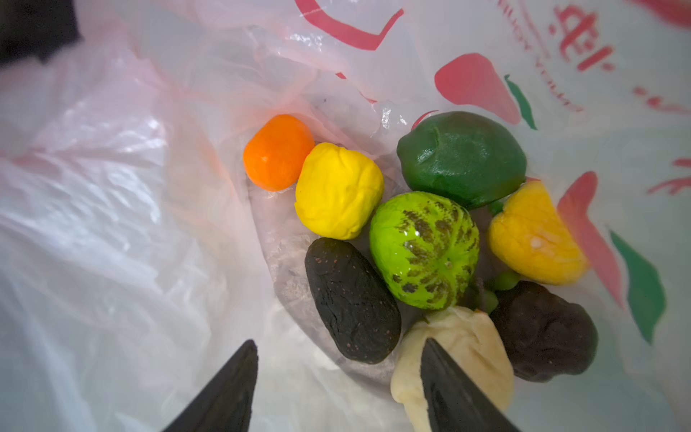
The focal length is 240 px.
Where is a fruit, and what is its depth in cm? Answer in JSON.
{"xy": [424, 250], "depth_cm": 13.9}
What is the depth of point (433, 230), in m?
0.140
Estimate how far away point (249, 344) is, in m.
0.090
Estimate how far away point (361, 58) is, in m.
0.245
